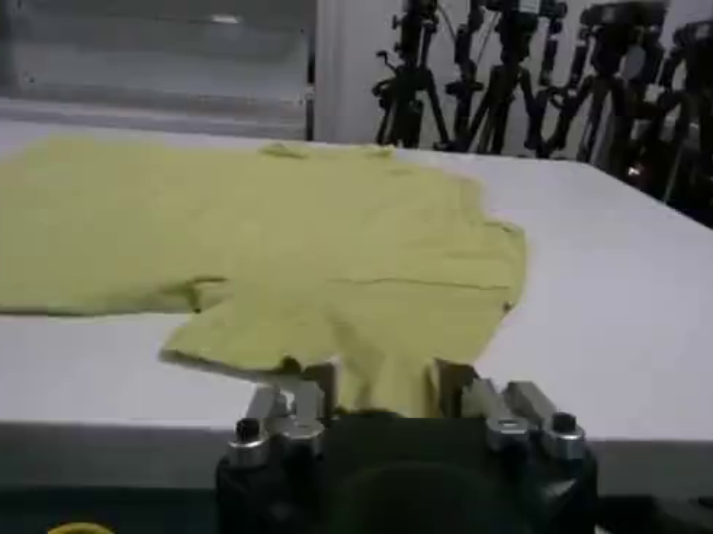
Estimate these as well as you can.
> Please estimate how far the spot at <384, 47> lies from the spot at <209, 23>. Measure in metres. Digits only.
0.540
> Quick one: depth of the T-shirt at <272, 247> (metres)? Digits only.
0.366
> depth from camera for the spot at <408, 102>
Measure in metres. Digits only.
1.163
